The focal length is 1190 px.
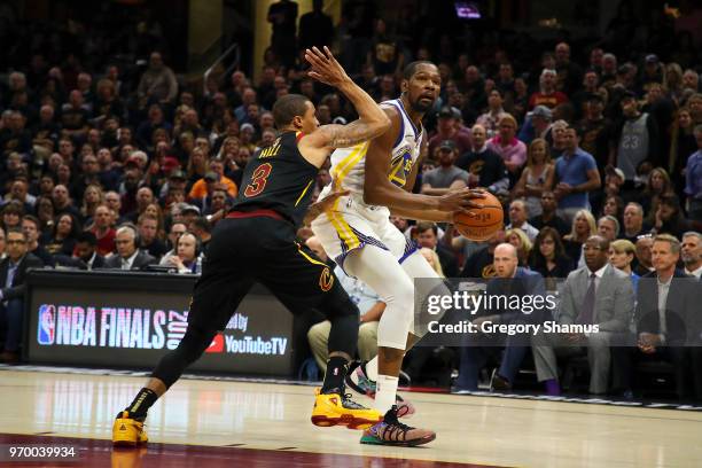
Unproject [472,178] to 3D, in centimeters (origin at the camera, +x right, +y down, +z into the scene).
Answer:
(135, -62, 1330)

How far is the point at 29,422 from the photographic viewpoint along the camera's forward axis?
23.7 ft

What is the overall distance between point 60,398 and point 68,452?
302cm

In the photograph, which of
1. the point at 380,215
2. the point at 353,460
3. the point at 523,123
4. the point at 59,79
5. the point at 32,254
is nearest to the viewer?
the point at 353,460

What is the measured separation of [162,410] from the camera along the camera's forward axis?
8242mm

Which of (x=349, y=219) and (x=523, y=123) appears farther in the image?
(x=523, y=123)

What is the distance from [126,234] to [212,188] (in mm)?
2297

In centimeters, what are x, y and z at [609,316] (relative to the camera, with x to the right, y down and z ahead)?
(223, 71, 1030)

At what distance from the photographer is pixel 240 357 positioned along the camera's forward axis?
36.9 feet

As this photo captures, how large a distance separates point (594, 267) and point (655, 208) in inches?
73.1

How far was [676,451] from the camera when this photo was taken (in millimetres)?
6914

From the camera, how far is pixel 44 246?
1442 centimetres

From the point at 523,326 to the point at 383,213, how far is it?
3.59 m

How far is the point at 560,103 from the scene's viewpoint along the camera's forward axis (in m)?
15.2

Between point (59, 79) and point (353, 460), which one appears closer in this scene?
point (353, 460)

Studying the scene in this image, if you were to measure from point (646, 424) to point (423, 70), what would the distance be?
10.1 ft

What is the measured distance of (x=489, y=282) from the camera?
1077 cm

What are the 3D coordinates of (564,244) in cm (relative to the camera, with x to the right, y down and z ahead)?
(216, 11, 1205)

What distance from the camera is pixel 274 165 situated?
6598 millimetres

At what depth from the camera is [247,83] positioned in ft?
61.9

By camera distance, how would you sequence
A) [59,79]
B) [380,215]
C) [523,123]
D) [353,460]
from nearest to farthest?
[353,460] < [380,215] < [523,123] < [59,79]

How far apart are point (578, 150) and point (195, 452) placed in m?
8.20
